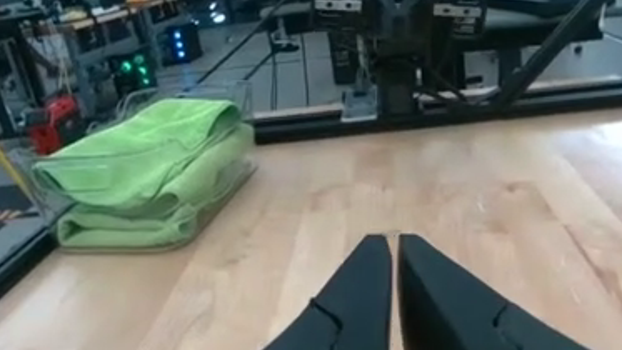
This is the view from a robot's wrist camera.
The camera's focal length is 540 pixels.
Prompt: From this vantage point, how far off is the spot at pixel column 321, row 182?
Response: Around 61.2 cm.

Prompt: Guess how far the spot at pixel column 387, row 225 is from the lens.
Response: Around 49.2 cm.

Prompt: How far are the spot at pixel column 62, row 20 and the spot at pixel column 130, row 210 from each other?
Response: Around 378.0 cm.

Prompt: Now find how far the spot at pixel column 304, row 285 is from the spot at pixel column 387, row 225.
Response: Around 10.9 cm.

